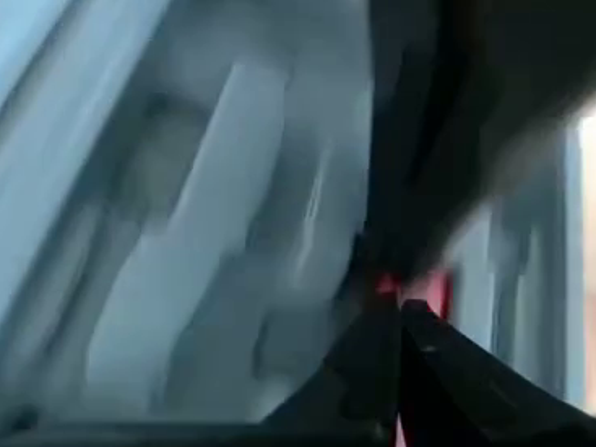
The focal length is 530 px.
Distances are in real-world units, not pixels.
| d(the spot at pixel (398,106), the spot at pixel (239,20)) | 8.0 cm |
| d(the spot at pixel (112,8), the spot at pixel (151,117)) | 3.0 cm |
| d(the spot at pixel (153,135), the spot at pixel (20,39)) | 3.5 cm |
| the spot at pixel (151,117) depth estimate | 13.1 cm |
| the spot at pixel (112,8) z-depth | 13.5 cm |
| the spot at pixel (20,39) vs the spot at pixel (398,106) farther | the spot at pixel (20,39) |
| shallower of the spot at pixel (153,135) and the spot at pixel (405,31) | the spot at pixel (405,31) |
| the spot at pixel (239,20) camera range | 15.1 cm |
